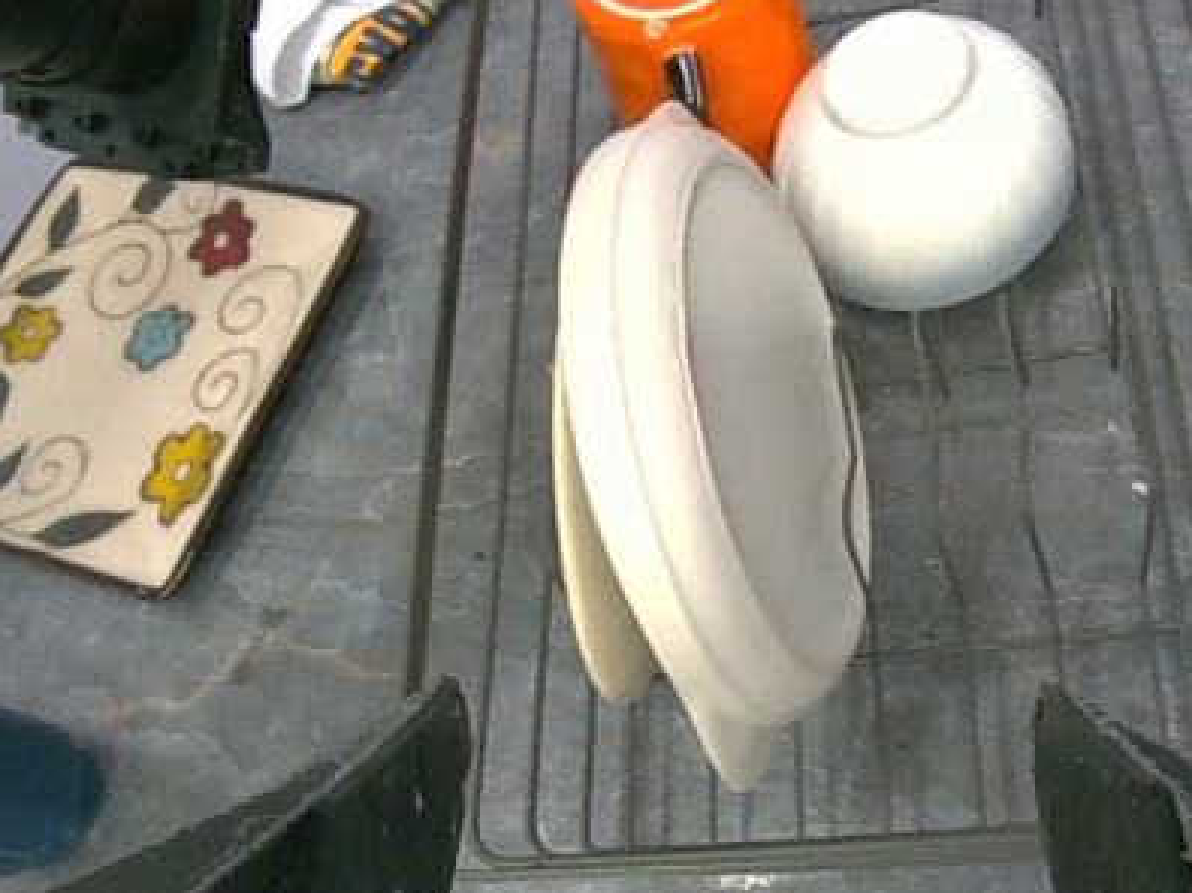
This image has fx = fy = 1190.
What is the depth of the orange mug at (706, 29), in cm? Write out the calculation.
True span: about 8.1 cm
Opposite edges: (597, 58), (801, 4)
Span in pixels = sqrt((801 - 597)^2 + (58 - 4)^2) = 211 px
Depth = focal length * true span / span in pixels = 1190 * 8.1 / 211 = 45.7 cm
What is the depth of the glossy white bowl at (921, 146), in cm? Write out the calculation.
True span: about 10.5 cm
Opposite edges: (862, 26), (993, 288)
Span in pixels = sqrt((993 - 862)^2 + (288 - 26)^2) = 293 px
Depth = focal length * true span / span in pixels = 1190 * 10.5 / 293 = 42.6 cm
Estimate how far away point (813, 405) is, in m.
0.377
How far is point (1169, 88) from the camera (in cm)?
49.5
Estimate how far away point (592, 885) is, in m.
0.425
